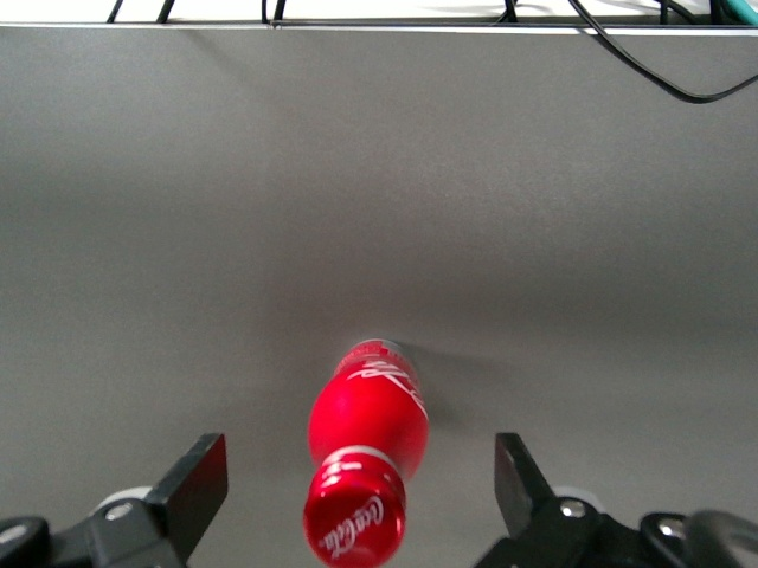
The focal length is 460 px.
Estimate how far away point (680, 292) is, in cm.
30.2
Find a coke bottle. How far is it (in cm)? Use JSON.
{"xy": [370, 423], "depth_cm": 15.4}
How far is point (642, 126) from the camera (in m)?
0.302
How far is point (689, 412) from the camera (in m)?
0.301
